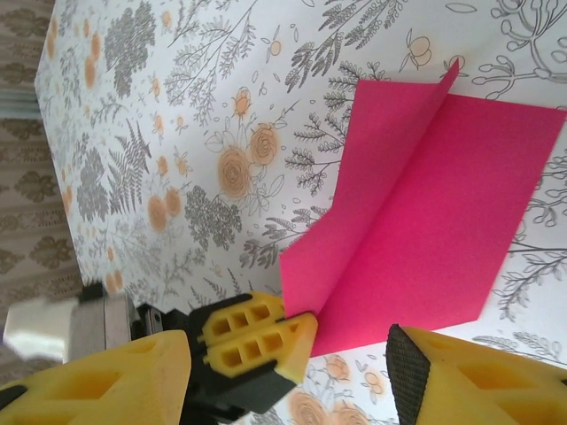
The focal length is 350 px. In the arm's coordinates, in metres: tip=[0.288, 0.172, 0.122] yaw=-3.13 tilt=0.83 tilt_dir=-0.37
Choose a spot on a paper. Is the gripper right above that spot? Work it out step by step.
Paper: pixel (410, 243)
Spot straight below the gripper: (446, 258)
Gap right in the picture: about -0.018 m
Gap up in the picture: about 0.004 m
Picture right, in the arm's axes = (cos(yaw), sin(yaw)) = (cos(-3.13), sin(-3.13)) = (-1.000, -0.012)
Picture up, in the arm's axes = (-sin(yaw), cos(yaw)) = (0.012, -1.000)
Move = gap right * picture right + gap up * picture up = -0.018 * (-1.000, -0.012) + 0.004 * (0.012, -1.000) = (0.018, -0.004) m
New position = tip + move = (0.288, 0.172) + (0.018, -0.004) = (0.306, 0.168) m
Distance to move = sqrt(0.018^2 + (-0.004)^2) = 0.018 m
Lined up (within 0.02 m)? 0.018 < 0.02, so yes
